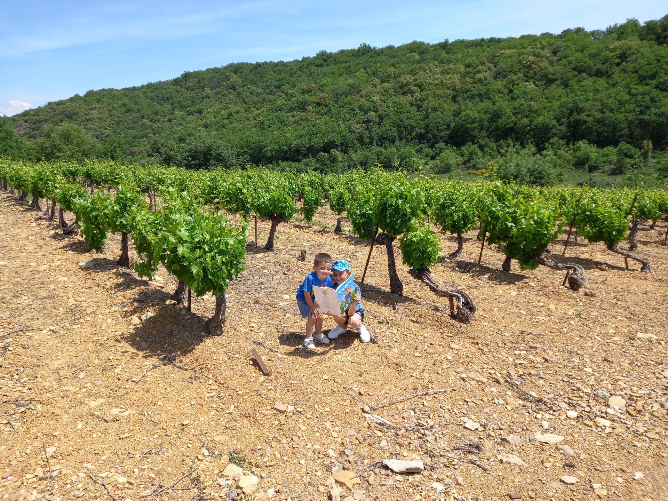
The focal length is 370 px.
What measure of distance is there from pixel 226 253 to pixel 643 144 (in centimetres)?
5796

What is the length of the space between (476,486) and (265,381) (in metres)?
2.68

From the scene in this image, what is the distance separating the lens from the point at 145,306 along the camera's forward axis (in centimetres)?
681

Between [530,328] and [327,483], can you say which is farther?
[530,328]

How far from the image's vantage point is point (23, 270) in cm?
884

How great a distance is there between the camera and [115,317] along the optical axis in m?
6.53

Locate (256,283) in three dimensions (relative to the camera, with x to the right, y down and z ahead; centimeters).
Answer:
(-181, 77, 868)

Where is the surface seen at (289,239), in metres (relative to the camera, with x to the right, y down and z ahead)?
(-1.80, -0.46, 14.98)

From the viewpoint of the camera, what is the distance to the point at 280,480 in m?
3.53

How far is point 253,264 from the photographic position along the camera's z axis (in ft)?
34.2

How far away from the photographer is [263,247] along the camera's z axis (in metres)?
12.8

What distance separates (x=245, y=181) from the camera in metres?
17.1

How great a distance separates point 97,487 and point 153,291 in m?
4.66

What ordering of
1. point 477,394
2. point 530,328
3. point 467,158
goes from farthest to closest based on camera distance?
point 467,158 > point 530,328 > point 477,394

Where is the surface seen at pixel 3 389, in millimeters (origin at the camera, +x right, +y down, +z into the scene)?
(-4133, 1735, 4613)

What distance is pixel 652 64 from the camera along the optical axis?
2117 inches

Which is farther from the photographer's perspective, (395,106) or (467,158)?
(395,106)

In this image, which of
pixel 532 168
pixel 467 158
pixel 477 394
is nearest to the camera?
pixel 477 394

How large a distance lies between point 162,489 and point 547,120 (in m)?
61.7

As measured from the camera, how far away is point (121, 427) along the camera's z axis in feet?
13.5

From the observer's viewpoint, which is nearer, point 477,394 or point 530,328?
point 477,394

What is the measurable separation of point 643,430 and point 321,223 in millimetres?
16303

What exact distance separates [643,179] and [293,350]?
43.2 meters
